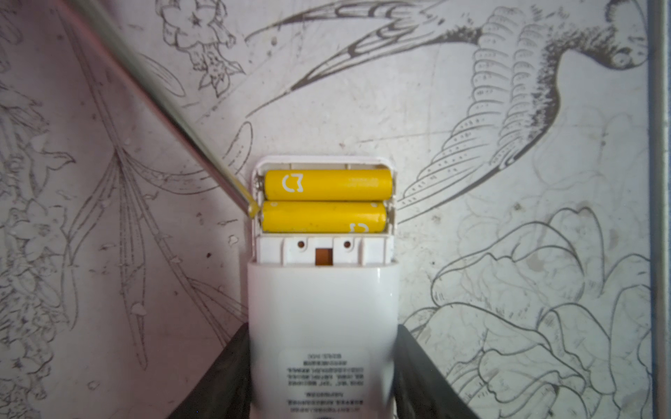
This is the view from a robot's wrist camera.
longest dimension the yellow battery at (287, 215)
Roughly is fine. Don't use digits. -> four centimetres
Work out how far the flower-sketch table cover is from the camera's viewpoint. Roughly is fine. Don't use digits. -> nine centimetres
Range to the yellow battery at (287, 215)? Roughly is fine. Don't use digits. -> eight centimetres
